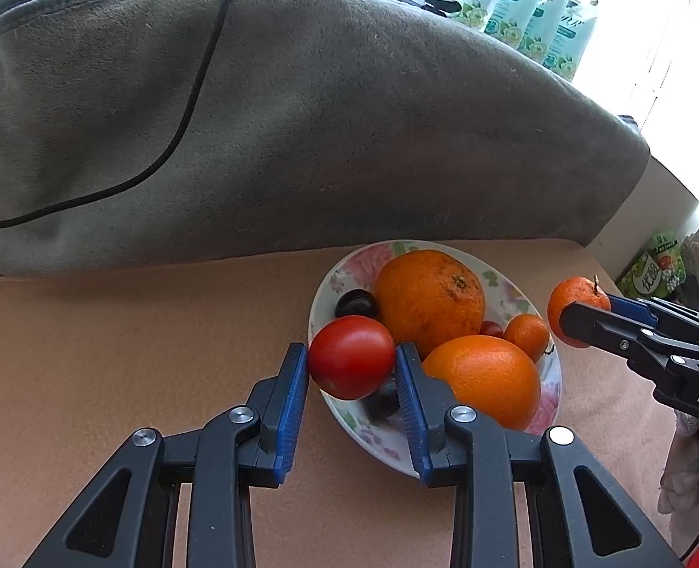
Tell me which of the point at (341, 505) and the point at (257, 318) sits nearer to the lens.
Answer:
The point at (341, 505)
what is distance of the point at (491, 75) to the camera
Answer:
165mm
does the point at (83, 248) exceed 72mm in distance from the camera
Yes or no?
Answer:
Yes
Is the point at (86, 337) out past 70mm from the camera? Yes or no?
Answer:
Yes
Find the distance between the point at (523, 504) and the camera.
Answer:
156mm
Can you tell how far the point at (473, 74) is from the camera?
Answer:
162mm
